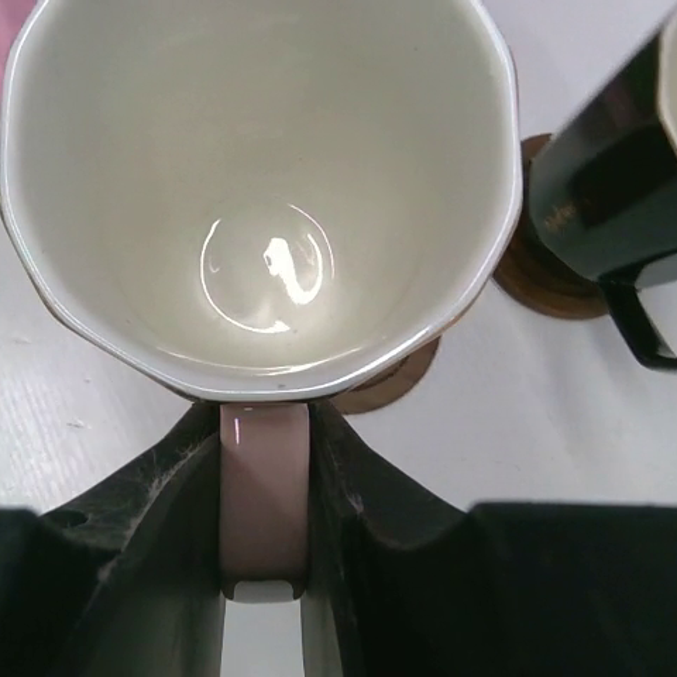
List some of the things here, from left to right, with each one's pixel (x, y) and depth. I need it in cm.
1. brown wooden coaster: [384, 389], 26.1 cm
2. brown wooden coaster: [532, 275], 27.4 cm

